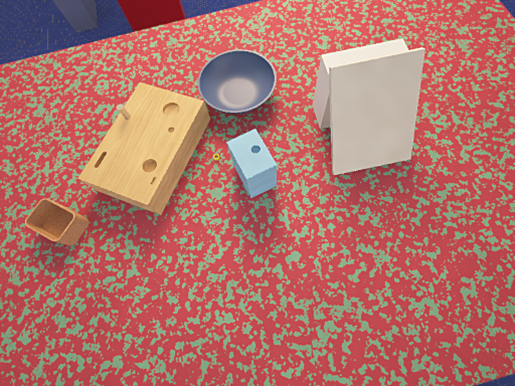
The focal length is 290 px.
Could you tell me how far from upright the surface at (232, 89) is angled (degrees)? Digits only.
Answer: 90
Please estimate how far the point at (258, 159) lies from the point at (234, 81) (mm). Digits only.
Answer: 216
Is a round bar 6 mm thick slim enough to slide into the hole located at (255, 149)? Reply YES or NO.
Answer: YES
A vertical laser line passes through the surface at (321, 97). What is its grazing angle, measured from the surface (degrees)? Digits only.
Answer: 0
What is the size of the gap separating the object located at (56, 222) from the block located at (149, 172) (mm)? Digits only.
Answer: 45
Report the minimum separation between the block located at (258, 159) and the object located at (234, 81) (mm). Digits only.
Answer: 63
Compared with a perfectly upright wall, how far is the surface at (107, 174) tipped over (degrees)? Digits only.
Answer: 90
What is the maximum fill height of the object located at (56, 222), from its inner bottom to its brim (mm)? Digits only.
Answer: 33
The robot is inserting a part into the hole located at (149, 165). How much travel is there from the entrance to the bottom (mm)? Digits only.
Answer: 9
